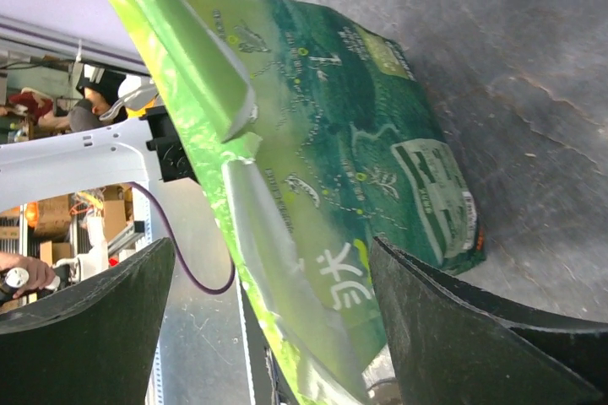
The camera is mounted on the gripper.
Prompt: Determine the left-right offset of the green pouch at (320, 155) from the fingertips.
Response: It comes to 2.5 cm right.

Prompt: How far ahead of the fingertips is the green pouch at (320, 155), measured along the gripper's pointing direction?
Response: It's 5.4 cm.

